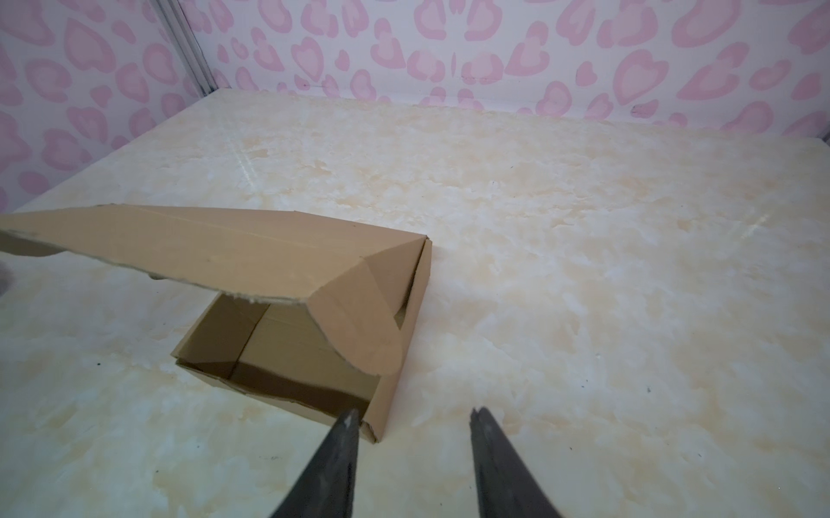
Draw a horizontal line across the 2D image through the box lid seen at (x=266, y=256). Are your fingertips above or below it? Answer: Below
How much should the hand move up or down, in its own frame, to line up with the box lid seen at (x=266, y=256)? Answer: Up: 3.8 centimeters
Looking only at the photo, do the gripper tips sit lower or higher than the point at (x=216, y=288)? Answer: Lower
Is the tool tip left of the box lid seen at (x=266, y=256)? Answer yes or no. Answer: No
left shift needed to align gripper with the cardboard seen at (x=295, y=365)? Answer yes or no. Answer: Yes
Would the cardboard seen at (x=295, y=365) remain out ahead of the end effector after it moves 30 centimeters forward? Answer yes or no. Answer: No
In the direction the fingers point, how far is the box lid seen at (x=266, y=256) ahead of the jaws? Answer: 4.0 centimeters
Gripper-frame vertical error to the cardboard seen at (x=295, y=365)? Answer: Down: 10.2 centimeters
